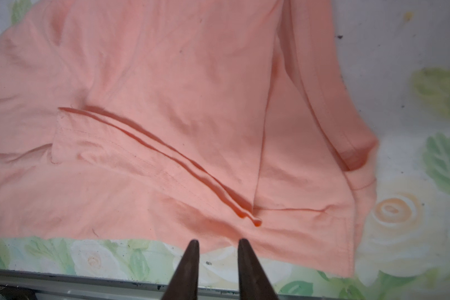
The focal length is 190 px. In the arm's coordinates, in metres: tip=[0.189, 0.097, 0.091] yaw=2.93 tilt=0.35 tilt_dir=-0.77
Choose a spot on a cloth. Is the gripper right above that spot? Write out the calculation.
Cloth: at (157, 114)
Where the gripper would land: (241, 182)
Offset right in the image ≈ -0.075 m
Offset up in the image ≈ 0.052 m
Image right, in the arm's axes = (cos(yaw), sin(yaw)) = (cos(2.93), sin(2.93)) = (-0.978, 0.210)
Image up, in the arm's axes = (-sin(yaw), cos(yaw)) = (-0.210, -0.978)
Move = offset right × image right + offset up × image up = -0.075 × (-0.978, 0.210) + 0.052 × (-0.210, -0.978) = (0.062, -0.067) m
Target = tip + move = (0.189, 0.097) + (0.062, -0.067) = (0.251, 0.030) m
Length of the move = √(0.062² + (-0.067)²) = 0.091 m
Lined up (within 0.02 m)? 0.091 ≥ 0.02, so no
